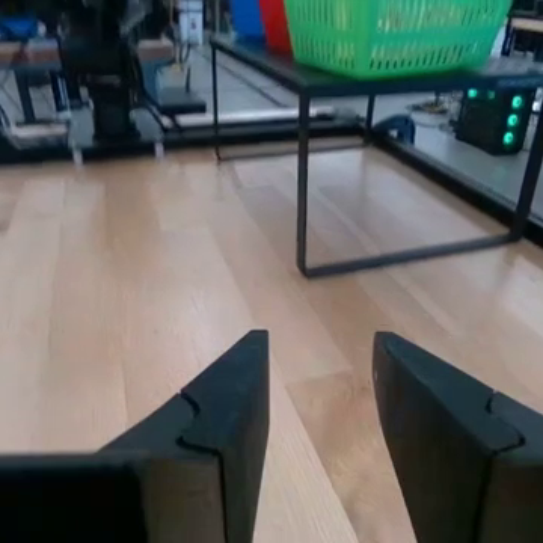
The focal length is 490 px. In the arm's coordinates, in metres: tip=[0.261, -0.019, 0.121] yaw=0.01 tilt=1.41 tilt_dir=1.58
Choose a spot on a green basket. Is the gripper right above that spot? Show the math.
Green basket: at (362, 38)
Going straight down, the gripper lands: below the picture
Gap right in the picture: about 0.043 m
Gap up in the picture: about 0.274 m
Picture right, in the arm's axes = (cos(yaw), sin(yaw)) = (cos(0.01), sin(0.01)) = (1.000, 0.010)
Picture up, in the arm's axes = (-sin(yaw), cos(yaw)) = (-0.010, 1.000)
Move = gap right * picture right + gap up * picture up = 0.043 * (1.000, 0.010) + 0.274 * (-0.010, 1.000) = (0.040, 0.274) m
New position = tip + move = (0.261, -0.019) + (0.040, 0.274) = (0.301, 0.255) m
Length of the move = sqrt(0.040^2 + 0.274^2) = 0.277 m
Lined up (within 0.02 m)? 0.277 >= 0.02, so no
